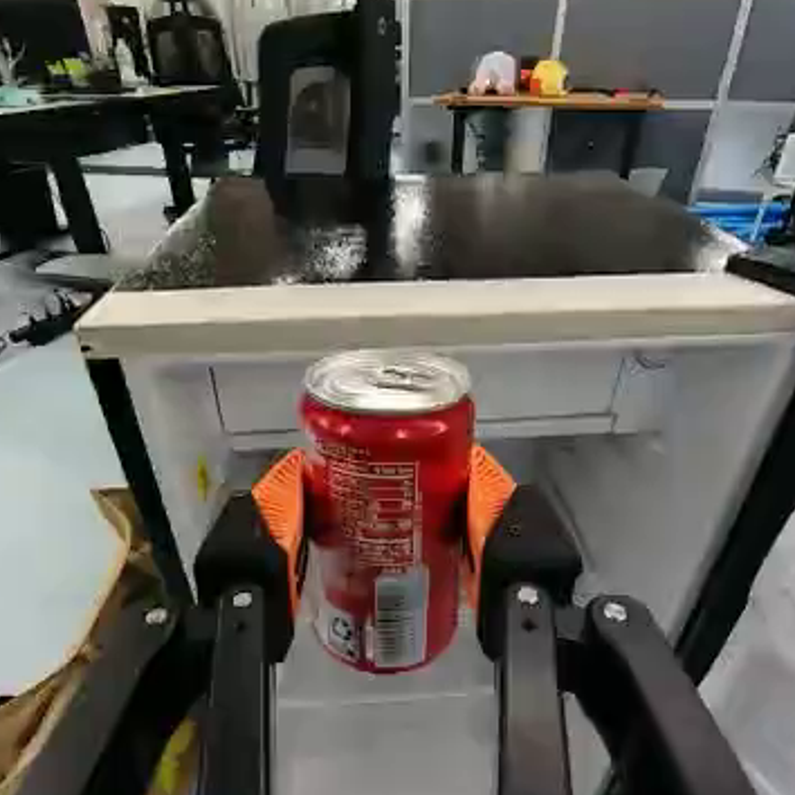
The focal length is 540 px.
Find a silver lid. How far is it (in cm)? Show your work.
Position in the image: (362, 380)
Endpoints: (304, 381), (468, 381)
Size in the image = 468 − 304 = 164 px
Actual size ≈ 5.5 cm
Depth = focal length × actual size / size in the image = 540 × 5.5 / 164 = 18.1 cm
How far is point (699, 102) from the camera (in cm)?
275.2
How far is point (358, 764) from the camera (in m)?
0.748
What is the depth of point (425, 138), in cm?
342.5
